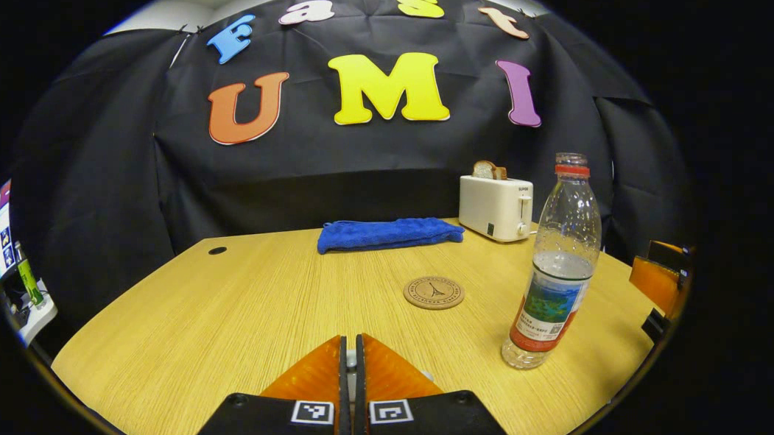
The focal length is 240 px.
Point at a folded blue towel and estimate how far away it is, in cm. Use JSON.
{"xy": [387, 235], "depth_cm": 49.9}
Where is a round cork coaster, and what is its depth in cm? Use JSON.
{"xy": [433, 294], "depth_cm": 30.7}
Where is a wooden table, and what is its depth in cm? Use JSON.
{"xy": [236, 305], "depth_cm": 30.7}
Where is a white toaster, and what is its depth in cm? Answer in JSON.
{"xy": [495, 206], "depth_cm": 44.1}
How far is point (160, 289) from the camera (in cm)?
33.7
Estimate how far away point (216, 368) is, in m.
0.182
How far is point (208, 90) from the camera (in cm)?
55.2
